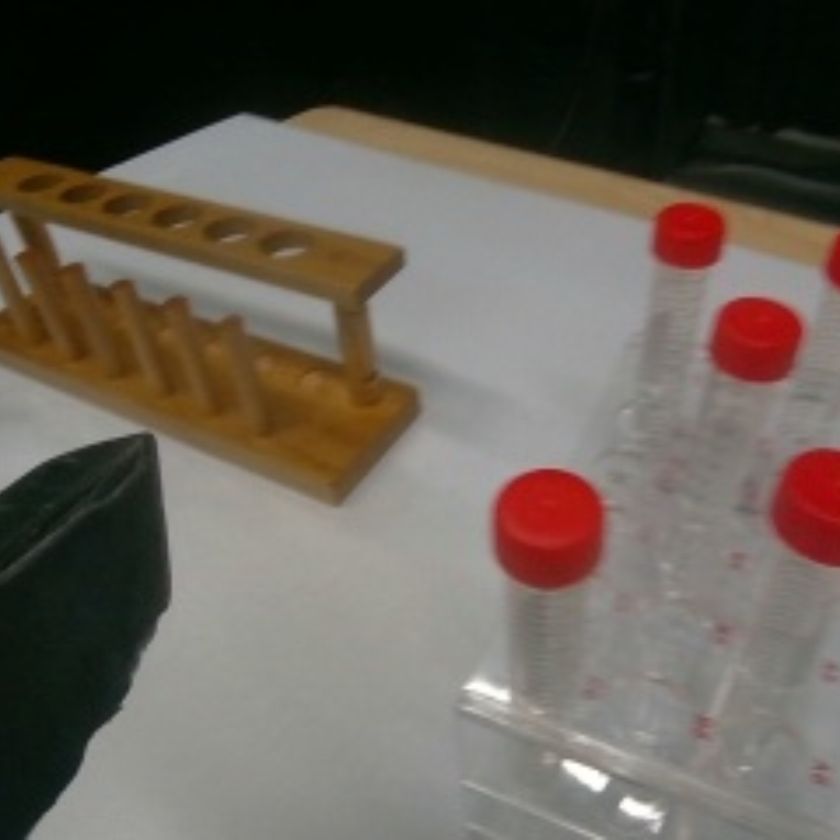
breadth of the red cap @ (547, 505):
18 millimetres
